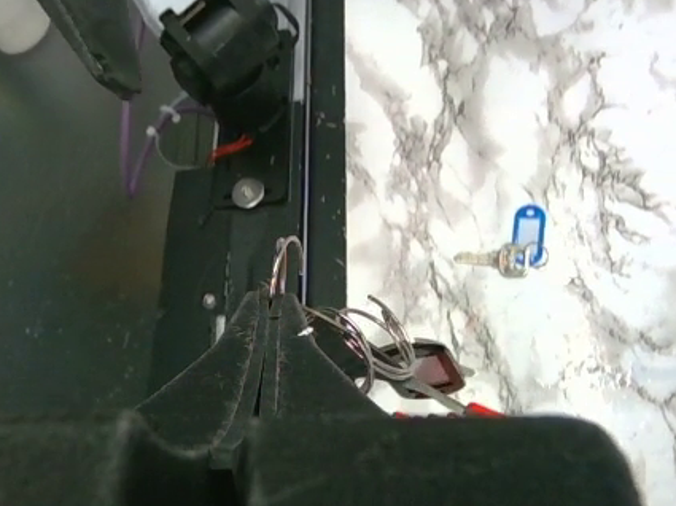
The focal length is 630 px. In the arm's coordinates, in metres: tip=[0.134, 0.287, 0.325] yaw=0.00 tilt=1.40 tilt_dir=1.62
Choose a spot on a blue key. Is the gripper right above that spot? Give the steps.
Blue key: at (528, 220)
Where the gripper would land: (418, 479)
Error right in the image: about 0.101 m
Error up in the image: about 0.177 m
Image right, in the arm's axes = (cos(yaw), sin(yaw)) = (cos(0.00), sin(0.00)) = (1.000, 0.000)
Image up, in the arm's axes = (-sin(yaw), cos(yaw)) = (0.000, 1.000)
Move = error right * image right + error up * image up = 0.101 * (1.000, 0.000) + 0.177 * (0.000, 1.000) = (0.101, 0.177) m
New position = tip + move = (0.134, 0.287) + (0.101, 0.177) = (0.235, 0.464) m
Length of the move = sqrt(0.101^2 + 0.177^2) = 0.204 m
Lined up (within 0.02 m)? 0.204 >= 0.02, so no
